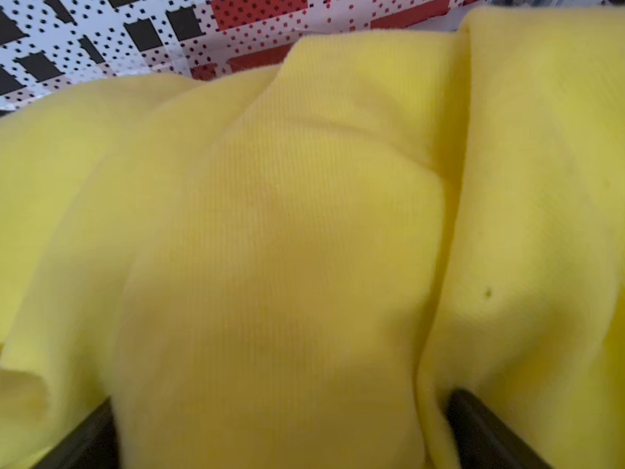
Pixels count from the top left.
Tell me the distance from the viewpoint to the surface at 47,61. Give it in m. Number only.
0.236
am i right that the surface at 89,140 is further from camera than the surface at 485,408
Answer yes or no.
Yes.
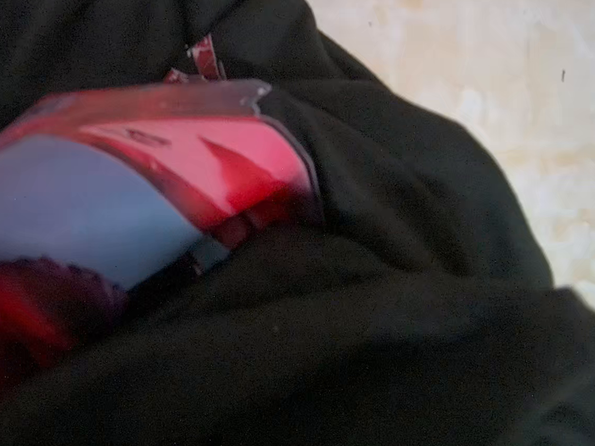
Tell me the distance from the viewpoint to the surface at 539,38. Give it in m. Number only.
0.218
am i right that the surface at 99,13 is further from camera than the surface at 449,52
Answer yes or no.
No.
